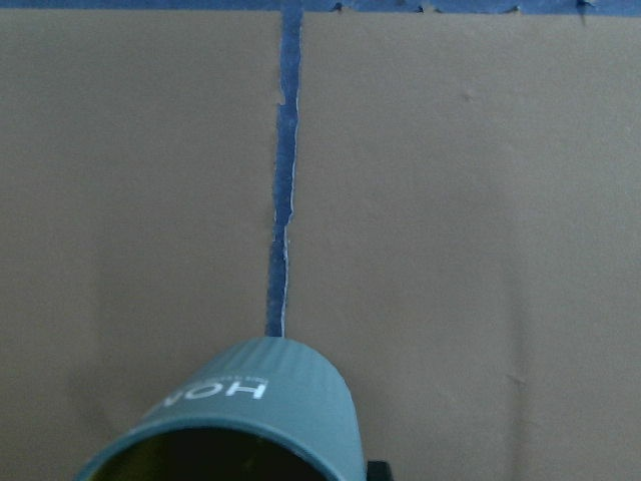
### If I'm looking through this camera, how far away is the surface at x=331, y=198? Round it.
Its depth is about 21 centimetres.

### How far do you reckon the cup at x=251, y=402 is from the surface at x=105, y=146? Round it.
Just about 14 centimetres.

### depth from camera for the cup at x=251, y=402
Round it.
The camera is 13 centimetres from the cup at x=251, y=402.

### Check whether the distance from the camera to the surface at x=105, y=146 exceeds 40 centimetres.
No

